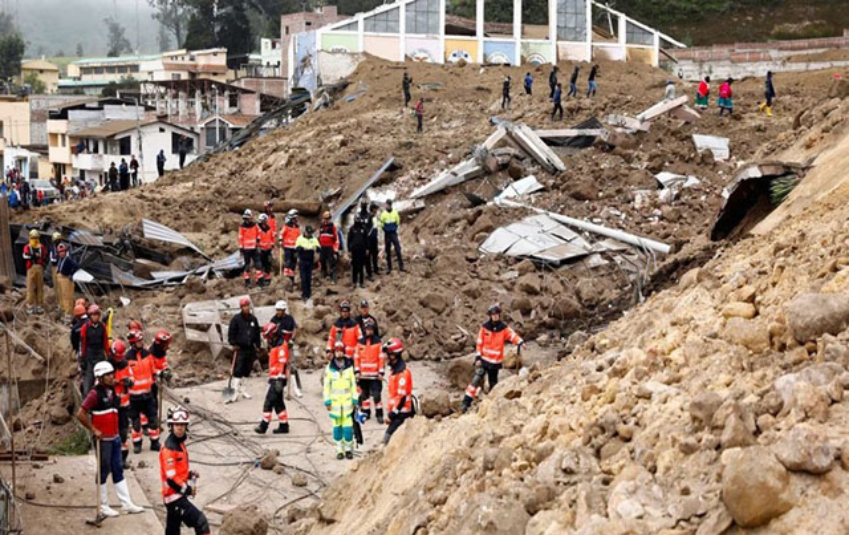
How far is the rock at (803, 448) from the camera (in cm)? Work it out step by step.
Edges: (771, 448), (836, 448)
True size ≈ 30.9 cm
Size in pixels = 836 − 771 = 65 px
Focal length ≈ 1100 px
Depth = focal length × true size ÷ size in pixels = 1100 × 30.9 ÷ 65 = 522.9 cm
